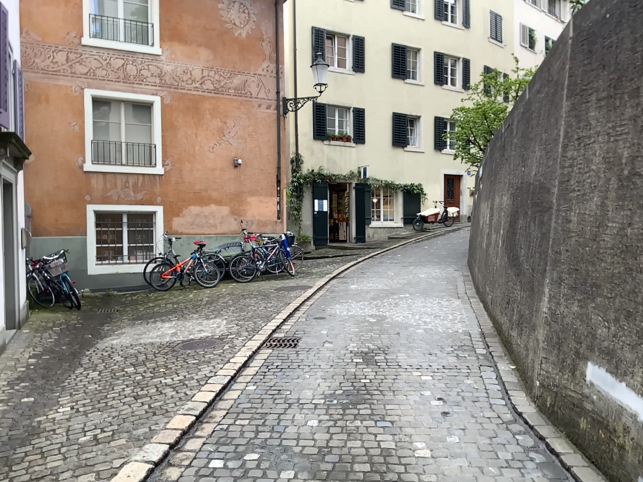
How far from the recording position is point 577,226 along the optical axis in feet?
11.3

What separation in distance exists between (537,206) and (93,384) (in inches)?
158

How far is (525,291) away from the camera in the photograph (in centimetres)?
449

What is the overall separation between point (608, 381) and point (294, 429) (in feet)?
6.25

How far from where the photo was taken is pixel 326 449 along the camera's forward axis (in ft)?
10.6

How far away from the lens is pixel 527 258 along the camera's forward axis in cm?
451

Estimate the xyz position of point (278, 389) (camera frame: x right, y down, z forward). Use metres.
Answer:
(-0.30, 1.20, 4.32)

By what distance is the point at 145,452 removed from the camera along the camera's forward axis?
3178 millimetres

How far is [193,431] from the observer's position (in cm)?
346

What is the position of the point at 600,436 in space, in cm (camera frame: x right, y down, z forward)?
(157, 108, 294)

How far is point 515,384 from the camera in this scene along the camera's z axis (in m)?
4.24

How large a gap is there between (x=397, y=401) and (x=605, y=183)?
2087 mm

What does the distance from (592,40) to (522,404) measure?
8.38 feet

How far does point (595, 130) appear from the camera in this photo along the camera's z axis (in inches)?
132

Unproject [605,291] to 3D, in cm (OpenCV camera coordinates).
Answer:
(164, 28, 303)

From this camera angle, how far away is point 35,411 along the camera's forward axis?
3.94m
